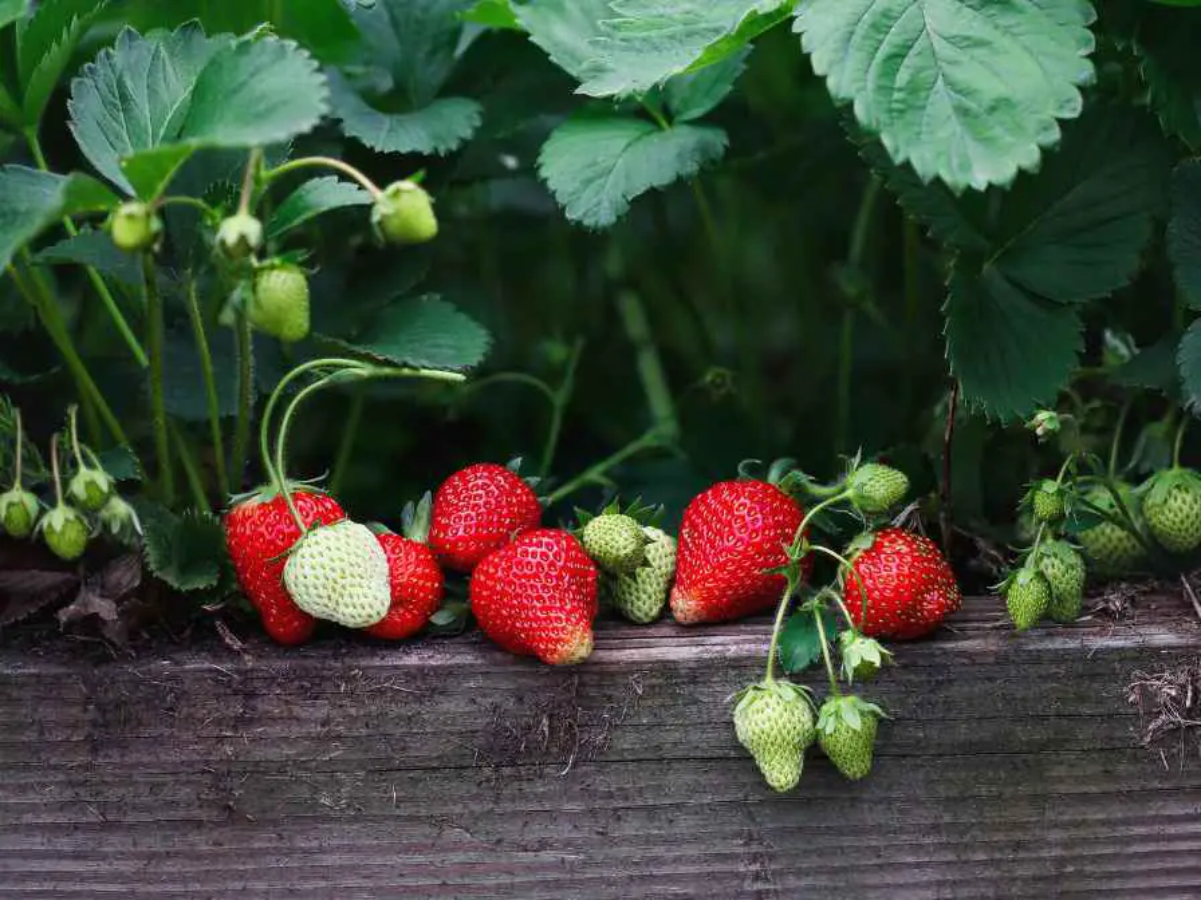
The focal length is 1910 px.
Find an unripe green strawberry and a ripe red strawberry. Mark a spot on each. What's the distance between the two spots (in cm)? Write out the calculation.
Unripe green strawberry: pixel (775, 730), depth ≈ 44.3 cm
Ripe red strawberry: pixel (267, 556), depth ≈ 46.2 cm
Offset in the image plane ≈ 12.8 cm
Depth offset = 46.2 - 44.3 = 1.9 cm
Total distance = √(offset in the image plane² + depth offset²) = √(12.8² + 1.9²) = 12.9 cm
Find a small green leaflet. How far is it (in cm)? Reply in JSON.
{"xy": [189, 101], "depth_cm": 44.3}
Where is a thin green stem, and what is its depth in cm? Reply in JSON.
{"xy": [156, 382], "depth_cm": 46.7}
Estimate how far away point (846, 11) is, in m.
0.452
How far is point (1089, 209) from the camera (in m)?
0.500
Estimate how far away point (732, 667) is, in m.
0.469
